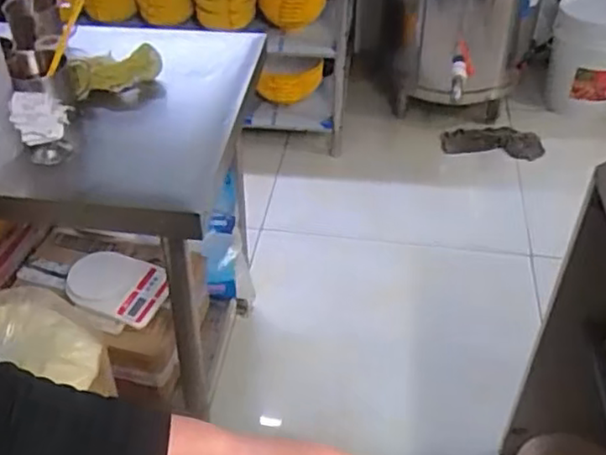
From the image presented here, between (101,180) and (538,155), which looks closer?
(101,180)

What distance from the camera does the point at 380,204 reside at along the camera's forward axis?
2165 millimetres

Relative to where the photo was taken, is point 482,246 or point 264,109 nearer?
point 482,246

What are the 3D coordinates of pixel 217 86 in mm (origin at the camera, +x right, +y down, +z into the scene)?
(-165, -273, 1276)

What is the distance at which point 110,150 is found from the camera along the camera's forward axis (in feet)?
3.728

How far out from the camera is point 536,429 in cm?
142.0

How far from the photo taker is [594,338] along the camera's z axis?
1258 millimetres

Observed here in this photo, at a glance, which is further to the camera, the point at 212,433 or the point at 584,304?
the point at 584,304

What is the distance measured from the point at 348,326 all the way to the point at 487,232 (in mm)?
519

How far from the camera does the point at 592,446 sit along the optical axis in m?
1.379

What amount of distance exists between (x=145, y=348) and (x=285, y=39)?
3.944 ft

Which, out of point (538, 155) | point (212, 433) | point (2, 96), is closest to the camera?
point (212, 433)

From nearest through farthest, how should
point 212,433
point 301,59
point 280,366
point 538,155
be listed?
point 212,433
point 280,366
point 301,59
point 538,155

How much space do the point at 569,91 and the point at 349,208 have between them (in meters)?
0.995

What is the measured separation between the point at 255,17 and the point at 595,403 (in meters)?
1.437

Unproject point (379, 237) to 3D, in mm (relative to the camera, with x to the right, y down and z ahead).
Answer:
(230, 31, 2066)

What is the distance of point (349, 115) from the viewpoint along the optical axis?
2.493m

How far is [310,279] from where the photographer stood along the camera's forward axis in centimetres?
203.3

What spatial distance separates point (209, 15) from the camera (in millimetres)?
2025

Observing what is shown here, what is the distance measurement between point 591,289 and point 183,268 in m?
0.712

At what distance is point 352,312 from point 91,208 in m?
1.117

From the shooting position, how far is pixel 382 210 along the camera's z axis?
84.71 inches

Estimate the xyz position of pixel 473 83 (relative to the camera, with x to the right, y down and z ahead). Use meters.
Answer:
(0.546, -0.464, 2.192)
